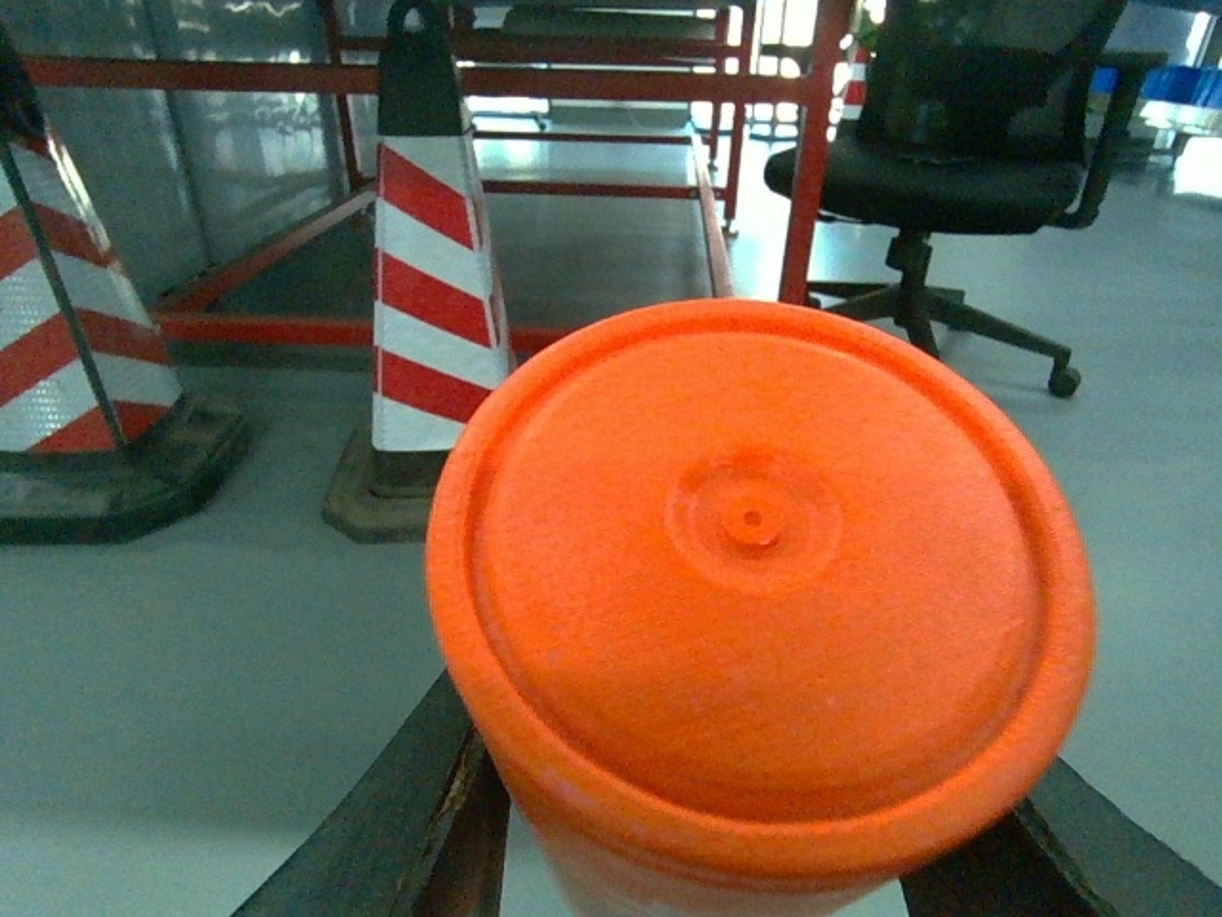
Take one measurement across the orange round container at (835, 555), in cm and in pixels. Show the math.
Real size ≈ 5.1 cm
Endpoints: (479, 734), (1037, 455)
Apparent size = sqrt((1037 - 479)^2 + (734 - 455)^2) = 624 px
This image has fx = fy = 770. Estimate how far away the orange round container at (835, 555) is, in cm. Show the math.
Distance from the camera = focal length * real size / apparent size = 770 * 5.1 / 624 = 6.3 cm
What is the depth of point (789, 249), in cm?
127.8
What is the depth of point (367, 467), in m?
1.196
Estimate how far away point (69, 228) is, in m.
1.007
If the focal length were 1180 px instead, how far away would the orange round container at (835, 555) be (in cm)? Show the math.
Distance from the camera = focal length * real size / apparent size = 1180 * 5.1 / 624 = 9.6 cm
